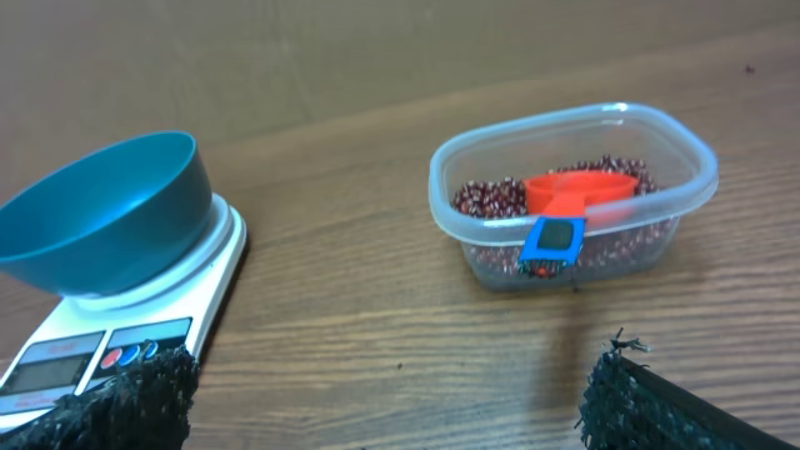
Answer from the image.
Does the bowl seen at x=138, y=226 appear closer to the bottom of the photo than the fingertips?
no
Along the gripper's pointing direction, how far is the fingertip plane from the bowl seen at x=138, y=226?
about 17.7 cm
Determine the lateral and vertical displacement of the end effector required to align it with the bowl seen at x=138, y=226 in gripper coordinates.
17.8 cm left and 4.6 cm down
